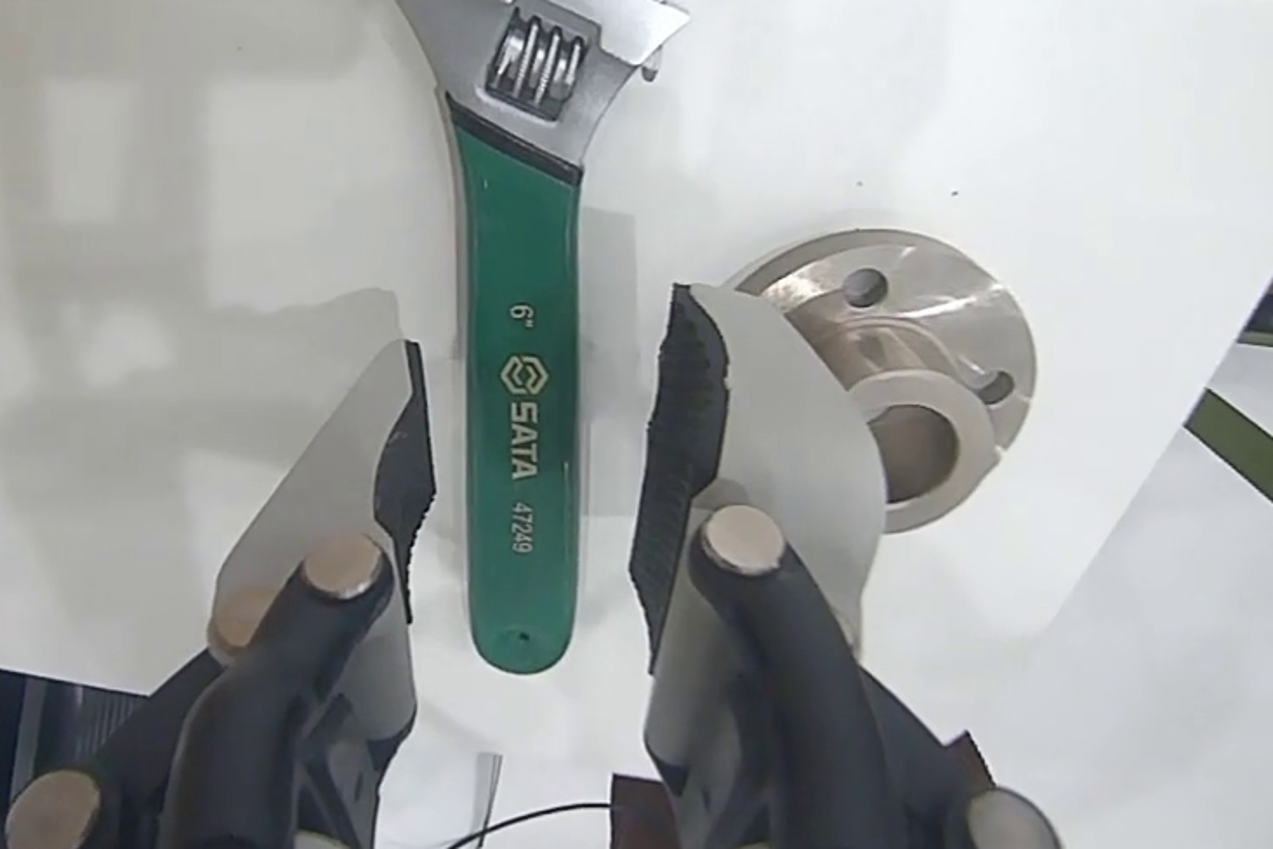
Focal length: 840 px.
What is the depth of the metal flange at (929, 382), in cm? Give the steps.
Real size: about 4.3 cm
Edges: (836, 234), (987, 473)
Size in pixels = sqrt((987 - 836)^2 + (473 - 234)^2) = 283 px
Distance from the camera = focal length * real size / size in pixels = 840 * 4.3 / 283 = 12.8 cm
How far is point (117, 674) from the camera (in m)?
0.190
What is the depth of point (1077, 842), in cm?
113.3
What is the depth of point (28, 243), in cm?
14.0
